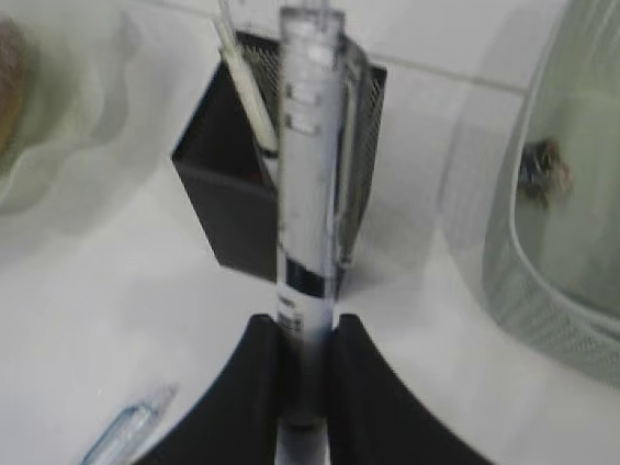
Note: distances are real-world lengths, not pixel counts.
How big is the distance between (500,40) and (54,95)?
12.17 inches

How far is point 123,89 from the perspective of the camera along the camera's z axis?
368 millimetres

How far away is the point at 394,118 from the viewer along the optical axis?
0.351 m

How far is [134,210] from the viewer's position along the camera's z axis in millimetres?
329

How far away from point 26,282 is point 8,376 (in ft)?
0.173

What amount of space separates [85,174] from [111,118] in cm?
4.4

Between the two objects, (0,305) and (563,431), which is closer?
(563,431)

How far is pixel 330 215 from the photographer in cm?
10.0

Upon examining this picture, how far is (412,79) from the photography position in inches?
14.31

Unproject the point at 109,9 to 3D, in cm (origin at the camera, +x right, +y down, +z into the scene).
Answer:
(-12.3, -13.7, 32.9)

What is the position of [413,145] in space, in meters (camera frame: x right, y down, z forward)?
(0.066, -0.056, 0.342)

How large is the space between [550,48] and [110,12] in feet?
0.827

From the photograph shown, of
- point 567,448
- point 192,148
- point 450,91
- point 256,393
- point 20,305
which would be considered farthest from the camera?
point 450,91

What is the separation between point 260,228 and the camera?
24.2 cm

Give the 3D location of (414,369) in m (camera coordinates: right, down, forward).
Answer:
(0.054, 0.071, 0.284)

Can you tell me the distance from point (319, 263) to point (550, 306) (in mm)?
146

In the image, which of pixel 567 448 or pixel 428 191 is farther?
pixel 428 191

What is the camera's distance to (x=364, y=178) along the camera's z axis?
27.3cm

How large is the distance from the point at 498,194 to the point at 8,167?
0.963 feet

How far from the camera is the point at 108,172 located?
1.119 feet

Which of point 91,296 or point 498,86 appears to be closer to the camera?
point 91,296

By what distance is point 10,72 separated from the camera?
32.4cm

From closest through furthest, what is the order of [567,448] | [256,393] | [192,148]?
[256,393] → [192,148] → [567,448]
